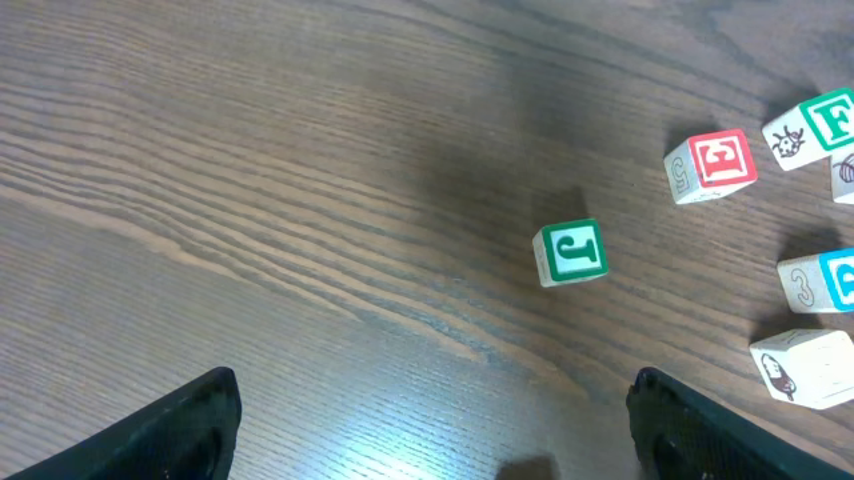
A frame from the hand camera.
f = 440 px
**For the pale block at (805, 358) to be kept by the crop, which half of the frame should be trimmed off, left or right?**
left

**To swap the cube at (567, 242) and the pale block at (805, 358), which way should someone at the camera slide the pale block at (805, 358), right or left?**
left

